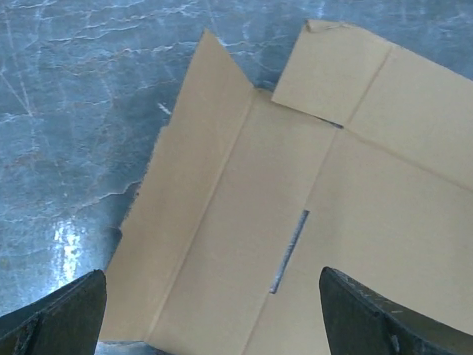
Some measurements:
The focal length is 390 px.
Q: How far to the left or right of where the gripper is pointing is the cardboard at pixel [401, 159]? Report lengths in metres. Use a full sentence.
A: To be in line with the cardboard at pixel [401, 159], the fingertips should slide 0.132 metres to the right.
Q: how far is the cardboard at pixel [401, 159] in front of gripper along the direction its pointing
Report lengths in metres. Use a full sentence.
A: Along where the gripper points, the separation between its tips and the cardboard at pixel [401, 159] is 0.133 metres.
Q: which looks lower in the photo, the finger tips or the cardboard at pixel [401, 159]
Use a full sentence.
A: In the photo, the finger tips appear lower than the cardboard at pixel [401, 159].
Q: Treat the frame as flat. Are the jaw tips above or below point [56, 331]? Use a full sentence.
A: In the frame, the jaw tips are above point [56, 331].
